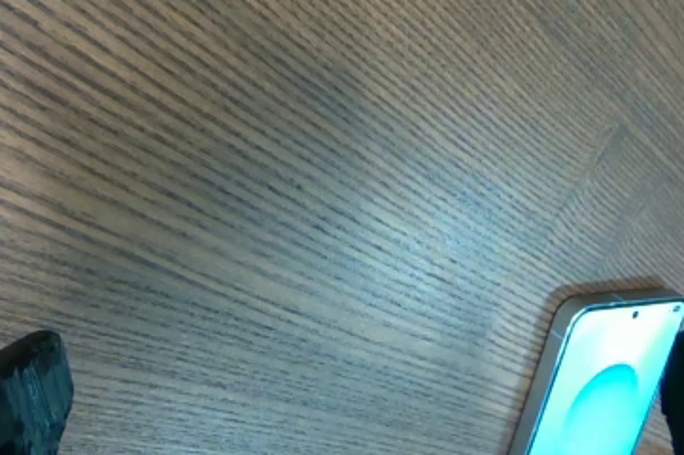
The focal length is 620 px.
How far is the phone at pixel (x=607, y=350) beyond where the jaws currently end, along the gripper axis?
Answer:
Approximately 3.7 in.
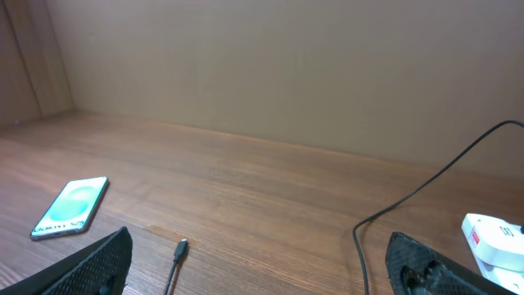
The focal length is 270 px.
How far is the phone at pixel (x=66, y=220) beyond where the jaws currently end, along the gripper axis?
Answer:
Approximately 9.0 in.
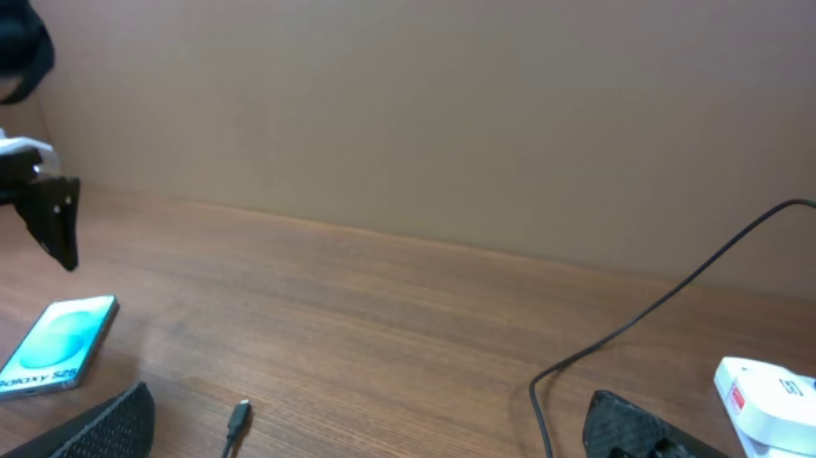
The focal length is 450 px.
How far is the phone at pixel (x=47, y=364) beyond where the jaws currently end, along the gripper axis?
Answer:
Approximately 9.2 in.
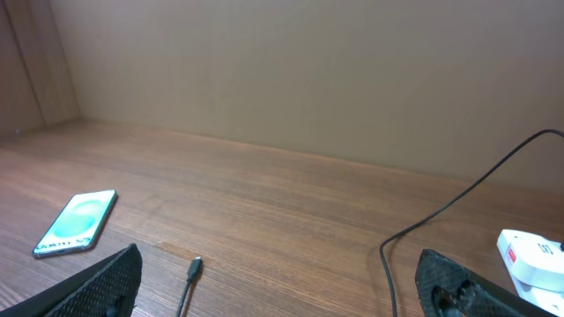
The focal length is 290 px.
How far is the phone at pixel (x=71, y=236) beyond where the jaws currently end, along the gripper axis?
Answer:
Approximately 9.0 in.
